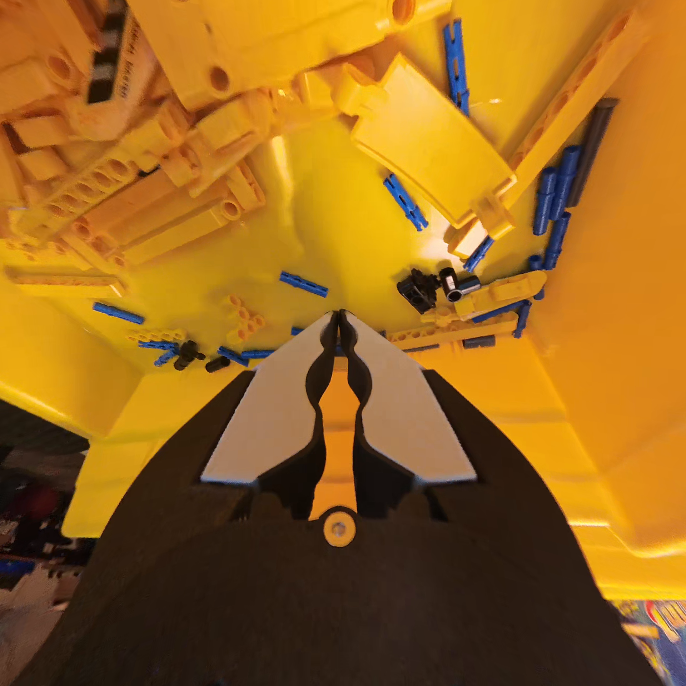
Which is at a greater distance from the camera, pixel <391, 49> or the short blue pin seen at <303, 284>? The short blue pin seen at <303, 284>
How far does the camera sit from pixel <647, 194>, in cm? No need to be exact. ~8 cm
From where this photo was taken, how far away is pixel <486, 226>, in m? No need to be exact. ~0.10 m
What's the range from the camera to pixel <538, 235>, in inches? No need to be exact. ~5 in
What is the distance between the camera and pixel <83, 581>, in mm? ~48 mm
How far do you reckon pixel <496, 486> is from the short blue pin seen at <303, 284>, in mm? ~108 mm
